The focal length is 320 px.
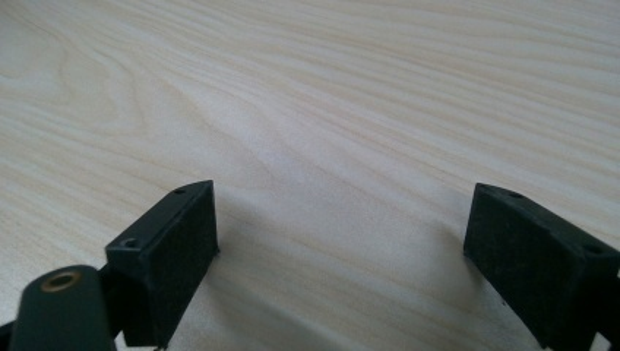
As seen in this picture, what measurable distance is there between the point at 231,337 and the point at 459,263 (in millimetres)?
70

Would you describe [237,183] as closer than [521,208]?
No

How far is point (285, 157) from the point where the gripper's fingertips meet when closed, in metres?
0.023

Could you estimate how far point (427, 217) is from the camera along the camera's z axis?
10.4 cm

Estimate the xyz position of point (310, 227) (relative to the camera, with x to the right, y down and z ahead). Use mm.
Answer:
(1, 16, 102)

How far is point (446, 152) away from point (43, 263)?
138 mm

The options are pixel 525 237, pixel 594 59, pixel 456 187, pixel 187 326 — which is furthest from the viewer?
pixel 594 59

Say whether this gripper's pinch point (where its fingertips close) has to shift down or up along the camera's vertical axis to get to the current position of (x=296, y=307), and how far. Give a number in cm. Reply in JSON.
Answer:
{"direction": "down", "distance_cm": 2.9}

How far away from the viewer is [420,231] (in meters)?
0.102

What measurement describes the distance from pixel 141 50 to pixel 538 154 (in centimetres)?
17.0

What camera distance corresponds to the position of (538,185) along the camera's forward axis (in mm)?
110

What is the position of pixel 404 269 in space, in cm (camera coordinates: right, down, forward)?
(2.9, 2.8, 9.6)

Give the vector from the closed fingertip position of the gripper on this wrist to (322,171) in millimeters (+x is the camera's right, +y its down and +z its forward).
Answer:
(-4, -10, 0)

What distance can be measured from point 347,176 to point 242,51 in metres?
0.077

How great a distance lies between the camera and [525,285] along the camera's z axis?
0.224 ft

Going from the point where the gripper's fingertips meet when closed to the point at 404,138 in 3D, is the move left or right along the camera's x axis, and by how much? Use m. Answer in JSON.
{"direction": "right", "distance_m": 0.027}

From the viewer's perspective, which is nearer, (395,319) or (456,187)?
(395,319)

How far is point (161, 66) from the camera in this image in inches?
5.41

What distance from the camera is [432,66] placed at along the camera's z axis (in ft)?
0.453

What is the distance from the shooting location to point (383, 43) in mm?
145

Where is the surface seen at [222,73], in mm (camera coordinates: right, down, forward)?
(-37, -44, 135)

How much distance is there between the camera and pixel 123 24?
15.1 cm

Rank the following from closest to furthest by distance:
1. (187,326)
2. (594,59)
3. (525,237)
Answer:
(525,237) → (187,326) → (594,59)

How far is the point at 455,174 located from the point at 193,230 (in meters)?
0.088

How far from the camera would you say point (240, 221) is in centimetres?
10.3

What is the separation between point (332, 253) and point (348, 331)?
0.022 meters

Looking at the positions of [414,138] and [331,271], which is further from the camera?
[414,138]
